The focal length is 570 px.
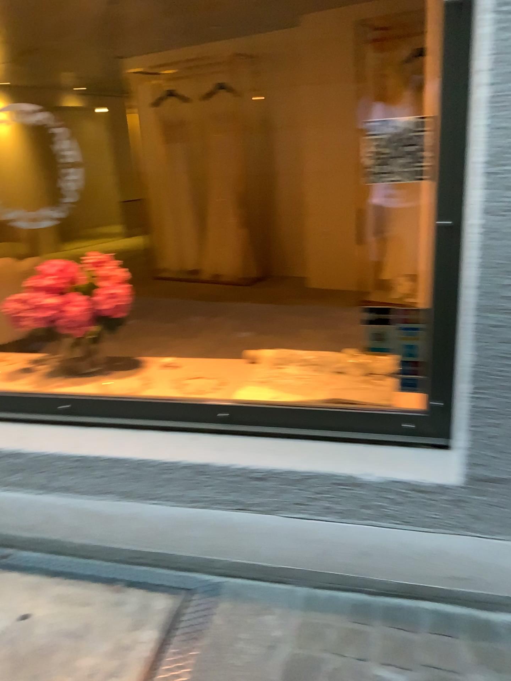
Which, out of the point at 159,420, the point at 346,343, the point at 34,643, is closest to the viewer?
the point at 34,643

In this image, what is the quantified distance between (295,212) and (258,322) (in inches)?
35.3

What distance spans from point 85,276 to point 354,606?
1.35 metres

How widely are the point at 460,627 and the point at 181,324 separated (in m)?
3.02

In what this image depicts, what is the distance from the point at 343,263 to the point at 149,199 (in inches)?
65.6

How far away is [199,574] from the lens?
5.49ft

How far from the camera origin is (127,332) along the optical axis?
13.3 ft

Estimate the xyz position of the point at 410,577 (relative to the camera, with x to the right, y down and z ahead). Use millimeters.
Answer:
(417, 656, 1523)

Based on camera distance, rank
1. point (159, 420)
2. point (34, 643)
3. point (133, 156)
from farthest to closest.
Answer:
point (133, 156), point (159, 420), point (34, 643)

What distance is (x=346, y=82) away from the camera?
3926mm

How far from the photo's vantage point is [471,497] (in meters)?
1.42

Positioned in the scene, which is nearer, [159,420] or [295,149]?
[159,420]

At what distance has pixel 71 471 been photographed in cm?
172

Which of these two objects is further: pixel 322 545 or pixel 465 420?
pixel 322 545

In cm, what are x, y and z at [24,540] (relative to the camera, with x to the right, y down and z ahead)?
(-74, 67, 182)

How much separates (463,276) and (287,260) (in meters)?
3.21

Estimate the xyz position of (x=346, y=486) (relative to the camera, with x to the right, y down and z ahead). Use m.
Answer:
(0.24, 0.41, 1.50)

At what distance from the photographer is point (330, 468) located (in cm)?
151

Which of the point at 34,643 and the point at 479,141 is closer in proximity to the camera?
the point at 479,141

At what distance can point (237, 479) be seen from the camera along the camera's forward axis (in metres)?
1.57

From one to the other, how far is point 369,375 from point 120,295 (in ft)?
2.95

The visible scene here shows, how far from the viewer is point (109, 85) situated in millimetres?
4484

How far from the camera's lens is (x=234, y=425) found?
5.64 feet
